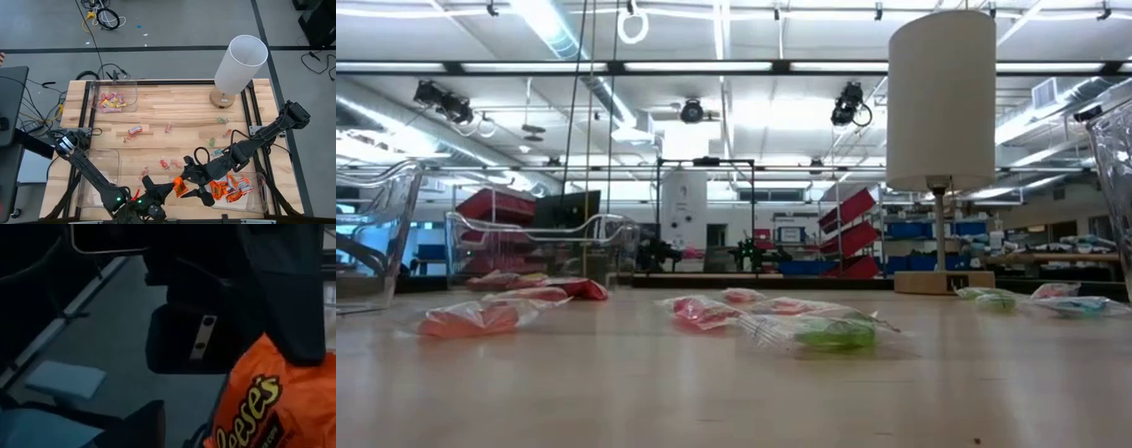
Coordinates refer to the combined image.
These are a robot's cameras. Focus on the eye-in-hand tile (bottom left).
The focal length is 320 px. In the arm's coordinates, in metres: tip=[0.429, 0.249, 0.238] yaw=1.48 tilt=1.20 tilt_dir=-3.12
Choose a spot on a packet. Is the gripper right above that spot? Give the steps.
Packet: pixel (300, 435)
Spot straight below the gripper: (235, 411)
Offset right in the picture: about 0.019 m
Offset up in the picture: about -0.022 m
Picture right, in the arm's axes = (cos(yaw), sin(yaw)) = (cos(1.48), sin(1.48)) = (0.091, 0.996)
Picture up, in the arm's axes = (-sin(yaw), cos(yaw)) = (-0.996, 0.091)
Move = offset right * picture right + offset up * picture up = 0.019 * (0.091, 0.996) + (-0.022) * (-0.996, 0.091) = (0.024, 0.017) m
Goal = tip + move = (0.429, 0.249) + (0.024, 0.017) = (0.453, 0.266) m
Distance to move = sqrt(0.024^2 + 0.017^2) = 0.029 m
Lined up (within 0.02 m)? 0.029 >= 0.02, so no
